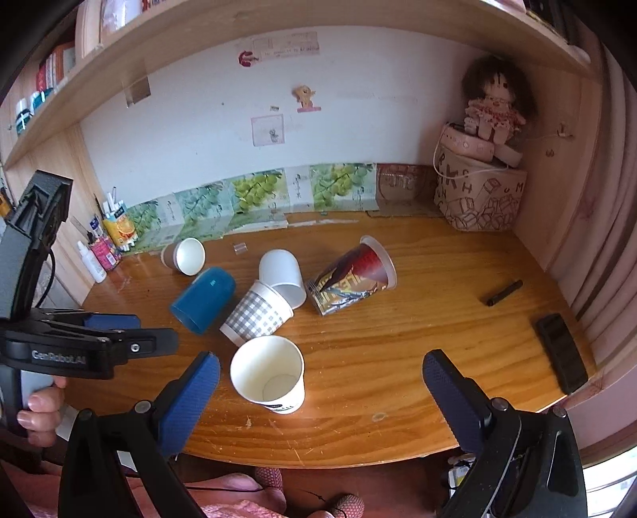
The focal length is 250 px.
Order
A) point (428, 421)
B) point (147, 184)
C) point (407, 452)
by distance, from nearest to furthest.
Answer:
point (407, 452)
point (428, 421)
point (147, 184)

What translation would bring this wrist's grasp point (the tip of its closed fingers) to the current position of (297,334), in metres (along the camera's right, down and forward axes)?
(-0.035, 0.036, 0.204)

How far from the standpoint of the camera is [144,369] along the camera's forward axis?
0.972 feet

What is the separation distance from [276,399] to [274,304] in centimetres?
12.7

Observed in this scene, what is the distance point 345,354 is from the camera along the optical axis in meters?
0.306

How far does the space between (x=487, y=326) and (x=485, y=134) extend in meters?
0.378

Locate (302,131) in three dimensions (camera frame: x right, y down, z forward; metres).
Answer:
(-0.042, -0.315, 0.451)

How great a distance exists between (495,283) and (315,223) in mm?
380

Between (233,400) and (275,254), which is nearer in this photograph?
(233,400)

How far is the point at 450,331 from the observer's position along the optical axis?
1.022 ft

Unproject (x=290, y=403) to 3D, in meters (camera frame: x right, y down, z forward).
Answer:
(-0.032, 0.125, 0.229)

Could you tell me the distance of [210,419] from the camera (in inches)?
9.80

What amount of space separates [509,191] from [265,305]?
522 mm

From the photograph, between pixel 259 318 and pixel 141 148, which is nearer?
pixel 259 318

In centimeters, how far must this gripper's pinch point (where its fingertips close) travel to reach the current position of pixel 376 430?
17.6

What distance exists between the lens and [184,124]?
40.4 cm

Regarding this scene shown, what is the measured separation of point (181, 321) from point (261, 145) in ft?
1.279

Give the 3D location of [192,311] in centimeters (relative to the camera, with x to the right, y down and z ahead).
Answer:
(-18.0, 4.2, 30.8)

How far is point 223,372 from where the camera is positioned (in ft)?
0.973

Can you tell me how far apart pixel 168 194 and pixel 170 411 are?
2.074ft

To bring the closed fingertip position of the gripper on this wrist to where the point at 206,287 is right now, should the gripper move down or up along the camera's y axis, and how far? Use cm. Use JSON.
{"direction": "up", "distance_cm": 2.7}

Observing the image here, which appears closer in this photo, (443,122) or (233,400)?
(233,400)

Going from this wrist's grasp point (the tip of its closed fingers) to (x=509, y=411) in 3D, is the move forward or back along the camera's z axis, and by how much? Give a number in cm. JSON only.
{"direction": "back", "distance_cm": 7.2}

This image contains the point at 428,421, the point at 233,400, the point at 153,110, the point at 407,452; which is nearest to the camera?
the point at 407,452

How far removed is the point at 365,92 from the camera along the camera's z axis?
388 mm

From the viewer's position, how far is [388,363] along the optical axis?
29.1 cm

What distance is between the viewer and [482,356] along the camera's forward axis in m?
0.276
